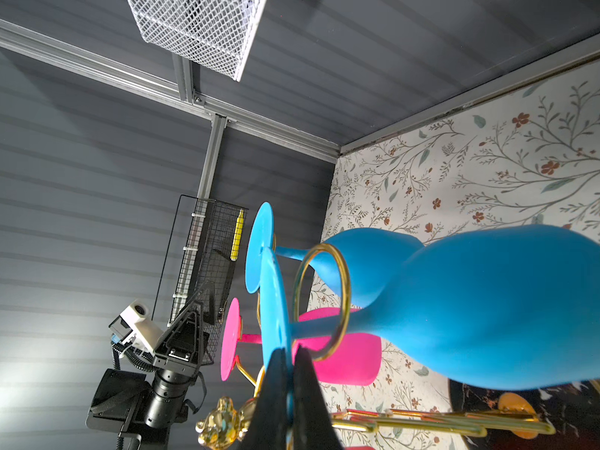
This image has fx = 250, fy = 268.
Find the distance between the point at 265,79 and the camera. about 530 millimeters
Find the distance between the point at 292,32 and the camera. about 388 millimeters
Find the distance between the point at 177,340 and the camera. about 357 millimeters
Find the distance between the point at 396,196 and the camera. about 520 millimeters
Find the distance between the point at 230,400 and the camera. about 167 millimeters
